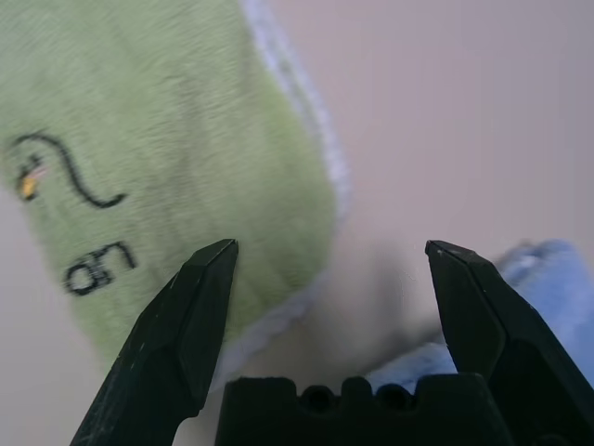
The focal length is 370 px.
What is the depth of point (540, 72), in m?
0.23
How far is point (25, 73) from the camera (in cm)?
11.5
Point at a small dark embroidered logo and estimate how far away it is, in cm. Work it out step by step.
Position in the image: (87, 276)
Edge pixels: (90, 253), (106, 285)
Size in pixels = sqrt((106 - 90)^2 + (285 - 253)^2) = 36 px
Physical size ≈ 1.2 cm
Distance = focal length * physical size / size in pixels = 370 * 1.2 / 36 = 12.3 cm
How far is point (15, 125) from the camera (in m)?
0.11
